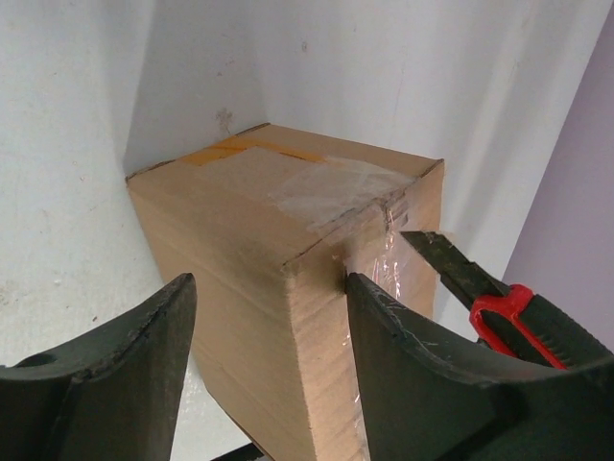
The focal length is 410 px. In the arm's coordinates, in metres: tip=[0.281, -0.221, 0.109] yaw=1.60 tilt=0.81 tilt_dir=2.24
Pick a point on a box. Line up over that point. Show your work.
Box: pixel (275, 210)
Where the gripper would land: (270, 280)
Gap right in the picture ≈ 0.011 m
Gap up in the picture ≈ 0.022 m
Picture right, in the arm's axes = (cos(yaw), sin(yaw)) = (cos(1.60), sin(1.60)) = (-0.029, 1.000)
Picture up, in the arm's axes = (-sin(yaw), cos(yaw)) = (-1.000, -0.029)
Move = gap right × picture right + gap up × picture up = 0.011 × (-0.029, 1.000) + 0.022 × (-1.000, -0.029) = (-0.022, 0.010) m
Goal = tip + move = (0.281, -0.221) + (-0.022, 0.010) = (0.259, -0.211) m
Length of the move = √((-0.022)² + 0.010²) = 0.024 m
Lined up already (within 0.02 m)? 0.024 ≥ 0.02, so no
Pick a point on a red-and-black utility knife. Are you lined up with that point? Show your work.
Red-and-black utility knife: pixel (521, 326)
Where the gripper would land: (270, 280)
Gap right in the picture ≈ 0.046 m
Gap up in the picture ≈ -0.002 m
Picture right, in the arm's axes = (cos(yaw), sin(yaw)) = (cos(1.60), sin(1.60)) = (-0.029, 1.000)
Picture up, in the arm's axes = (-sin(yaw), cos(yaw)) = (-1.000, -0.029)
Move = gap right × picture right + gap up × picture up = 0.046 × (-0.029, 1.000) + (-0.002) × (-1.000, -0.029) = (0.001, 0.046) m
Goal = tip + move = (0.281, -0.221) + (0.001, 0.046) = (0.282, -0.175) m
Length of the move = √(0.001² + 0.046²) = 0.046 m
Lined up (within 0.02 m)? 0.046 ≥ 0.02, so no
